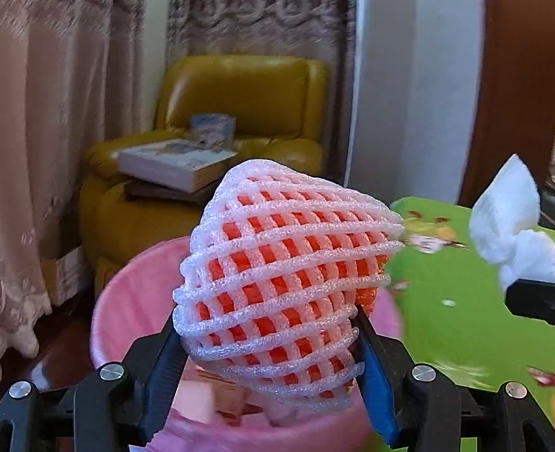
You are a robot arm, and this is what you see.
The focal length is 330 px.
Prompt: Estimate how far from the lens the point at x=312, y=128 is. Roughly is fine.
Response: 152cm or so.

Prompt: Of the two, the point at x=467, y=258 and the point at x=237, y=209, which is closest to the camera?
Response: The point at x=237, y=209 is closest.

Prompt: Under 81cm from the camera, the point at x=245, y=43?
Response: nope

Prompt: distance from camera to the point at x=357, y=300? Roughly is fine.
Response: It's roughly 10cm from the lens.

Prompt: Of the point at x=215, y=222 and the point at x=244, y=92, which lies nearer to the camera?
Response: The point at x=215, y=222 sits closer.

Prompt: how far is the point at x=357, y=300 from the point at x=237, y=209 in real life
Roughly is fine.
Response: About 5cm apart.

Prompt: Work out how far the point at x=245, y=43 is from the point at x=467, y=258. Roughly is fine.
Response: 172cm

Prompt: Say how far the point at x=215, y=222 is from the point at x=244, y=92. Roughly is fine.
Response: roughly 150cm

